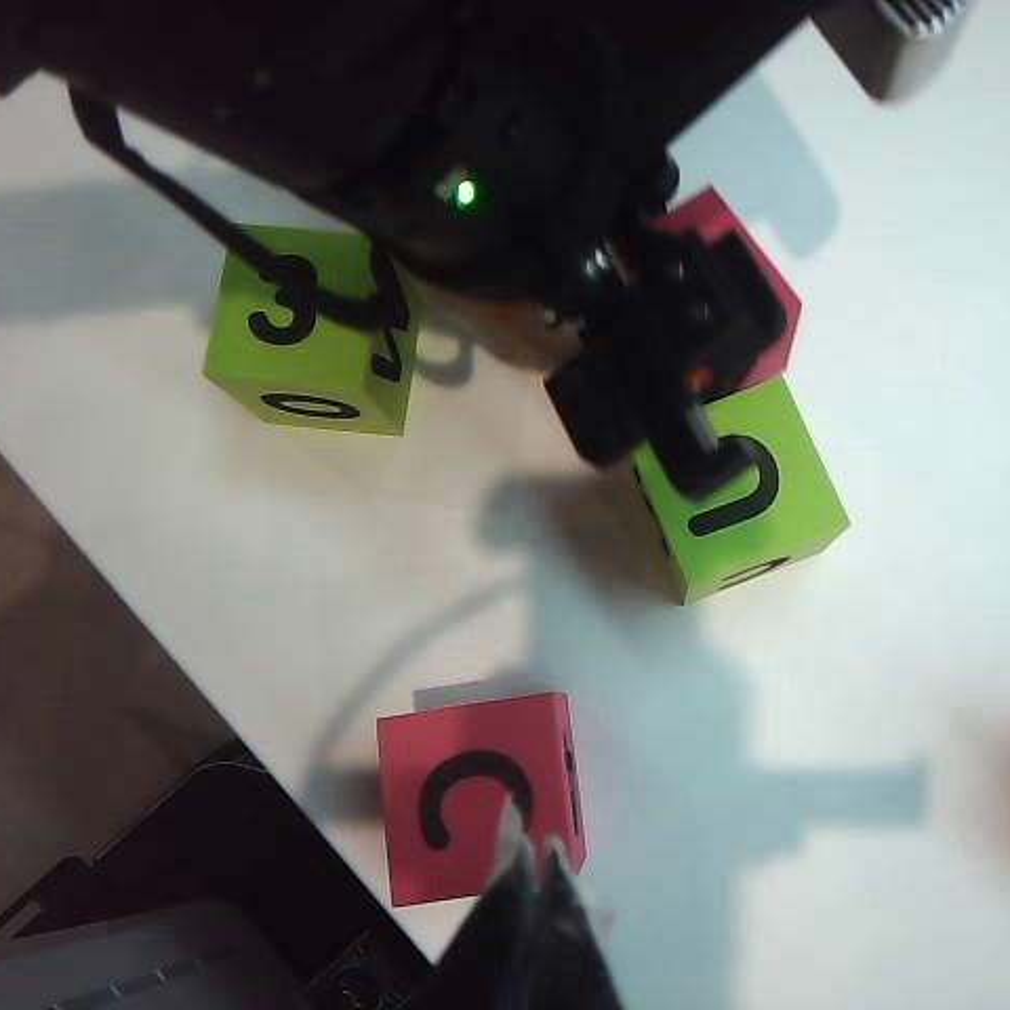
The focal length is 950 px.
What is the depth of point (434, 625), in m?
0.33
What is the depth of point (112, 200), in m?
0.36
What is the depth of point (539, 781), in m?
0.27
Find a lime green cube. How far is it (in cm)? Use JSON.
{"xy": [777, 514], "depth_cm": 28.1}
